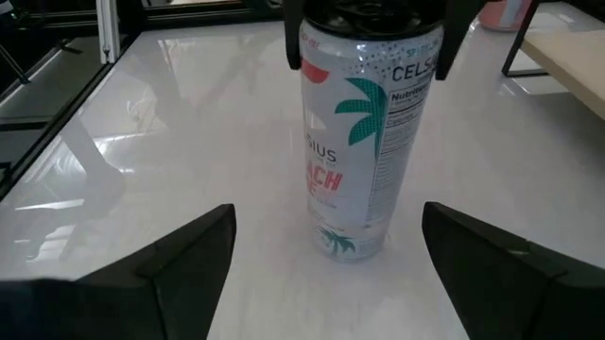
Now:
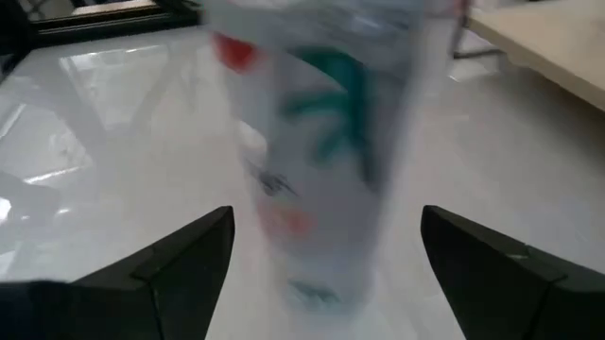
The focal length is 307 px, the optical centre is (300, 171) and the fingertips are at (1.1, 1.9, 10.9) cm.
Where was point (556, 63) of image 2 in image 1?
[594, 92]
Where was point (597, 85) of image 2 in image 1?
out of view
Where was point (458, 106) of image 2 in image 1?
[497, 120]
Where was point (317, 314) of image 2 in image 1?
[337, 262]
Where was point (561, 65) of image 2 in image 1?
[599, 95]
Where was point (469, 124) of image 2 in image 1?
[502, 137]
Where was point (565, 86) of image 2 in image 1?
[599, 114]
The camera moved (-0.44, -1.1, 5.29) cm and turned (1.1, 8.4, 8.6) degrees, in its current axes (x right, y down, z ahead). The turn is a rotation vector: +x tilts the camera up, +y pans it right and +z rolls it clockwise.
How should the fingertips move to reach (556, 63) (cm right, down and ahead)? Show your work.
Match in image 1: (594, 92)
Lens distortion: small
Corrected for the turn = (594, 92) rotated by (-1.1, -8.4, -8.6) degrees = (504, 72)
Parallax in x = 504 - 556 = -52 px
Pixels from centre = 504 - 300 = 204 px
Depth = (focal length · move right - pixels from centre · move ahead) / parallax = (307 · (-0.44) - 204 · 5.29) / (-52) = (-135.08 - 1079.16) / (-52) = -1214.24 / (-52) = 23.4 cm
Right of the camera ≈ 19.8 cm
Down from the camera ≈ -8.3 cm
From the fingertips = (right, down, depth) - fingertips = (19.8, -8.3, 23.4) - (1.1, 1.9, 10.9) = (18.7, -10.2, 12.5) cm
If I closed now, would that point be between the fingertips? no
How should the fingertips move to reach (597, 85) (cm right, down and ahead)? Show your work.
Match in image 1: out of view, so can't triangulate
Estimated depth ≈ 21.3 cm
Right of the camera ≈ 20.9 cm
Down from the camera ≈ -6.0 cm
From the fingertips = (right, down, depth) - fingertips = (20.9, -6.0, 21.3) - (1.1, 1.9, 10.9) = (19.8, -7.9, 10.4) cm
If I closed now, would that point be between the fingertips? no
